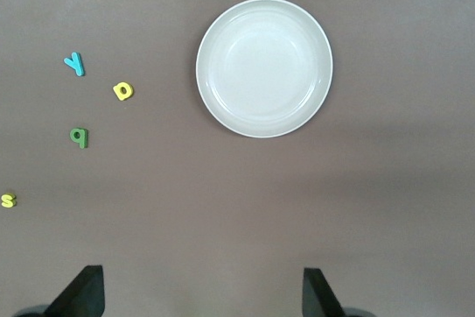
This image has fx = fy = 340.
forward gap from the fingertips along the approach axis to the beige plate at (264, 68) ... 0.36 m
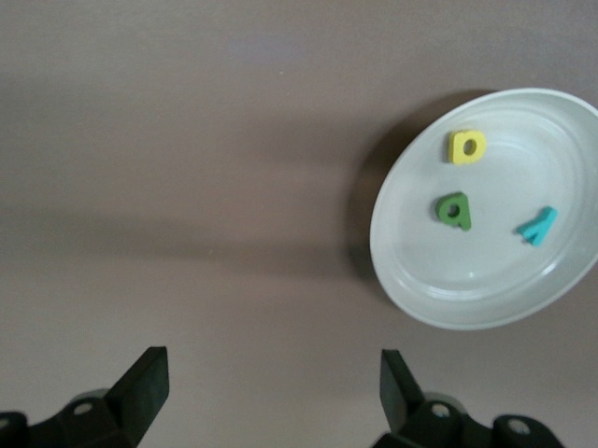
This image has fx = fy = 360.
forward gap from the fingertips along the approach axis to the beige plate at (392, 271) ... 0.14 m
